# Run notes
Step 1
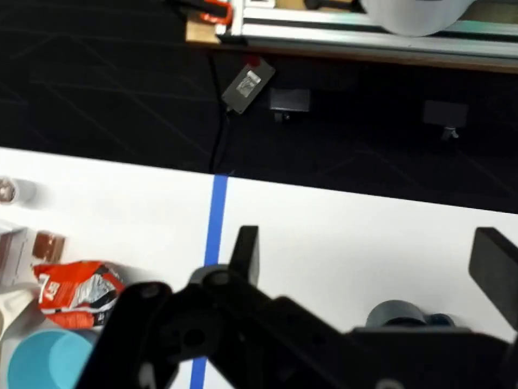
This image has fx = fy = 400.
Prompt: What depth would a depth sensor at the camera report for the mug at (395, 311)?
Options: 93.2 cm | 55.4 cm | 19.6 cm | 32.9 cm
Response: 55.4 cm

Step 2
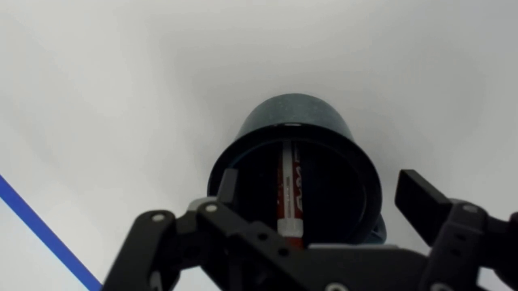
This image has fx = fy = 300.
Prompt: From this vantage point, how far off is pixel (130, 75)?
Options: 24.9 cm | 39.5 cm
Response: 24.9 cm

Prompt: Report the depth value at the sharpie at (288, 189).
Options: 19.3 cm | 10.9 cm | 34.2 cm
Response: 19.3 cm

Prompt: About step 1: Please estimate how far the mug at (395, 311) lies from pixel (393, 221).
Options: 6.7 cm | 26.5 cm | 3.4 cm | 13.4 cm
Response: 13.4 cm

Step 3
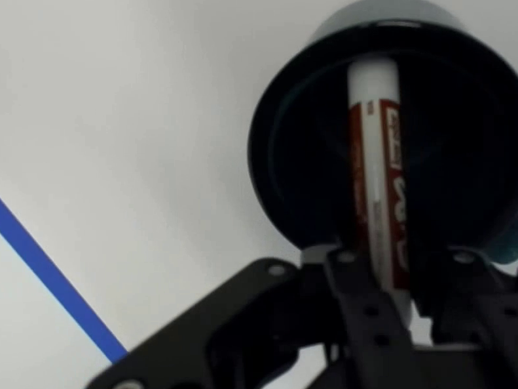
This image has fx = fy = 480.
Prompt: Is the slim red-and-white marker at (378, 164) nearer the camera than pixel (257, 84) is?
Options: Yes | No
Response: Yes

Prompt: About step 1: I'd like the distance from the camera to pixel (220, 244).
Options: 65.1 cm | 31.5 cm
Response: 65.1 cm

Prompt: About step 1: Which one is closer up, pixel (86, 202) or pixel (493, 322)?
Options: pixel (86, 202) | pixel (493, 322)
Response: pixel (493, 322)

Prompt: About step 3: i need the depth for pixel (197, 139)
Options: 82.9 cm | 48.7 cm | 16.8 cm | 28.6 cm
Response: 28.6 cm

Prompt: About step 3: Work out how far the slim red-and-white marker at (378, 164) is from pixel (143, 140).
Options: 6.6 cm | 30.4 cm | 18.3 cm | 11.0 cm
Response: 18.3 cm

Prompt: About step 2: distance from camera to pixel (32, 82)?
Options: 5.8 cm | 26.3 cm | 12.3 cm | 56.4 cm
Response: 26.3 cm

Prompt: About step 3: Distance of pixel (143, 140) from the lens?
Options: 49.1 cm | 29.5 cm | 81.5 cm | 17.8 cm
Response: 29.5 cm

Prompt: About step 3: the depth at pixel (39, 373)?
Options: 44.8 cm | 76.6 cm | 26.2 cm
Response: 44.8 cm

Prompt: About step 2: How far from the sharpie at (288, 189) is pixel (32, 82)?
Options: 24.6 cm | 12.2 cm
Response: 24.6 cm

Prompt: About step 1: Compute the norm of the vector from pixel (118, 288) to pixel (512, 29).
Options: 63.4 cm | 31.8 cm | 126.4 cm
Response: 63.4 cm

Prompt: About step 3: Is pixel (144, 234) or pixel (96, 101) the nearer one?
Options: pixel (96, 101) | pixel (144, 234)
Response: pixel (96, 101)

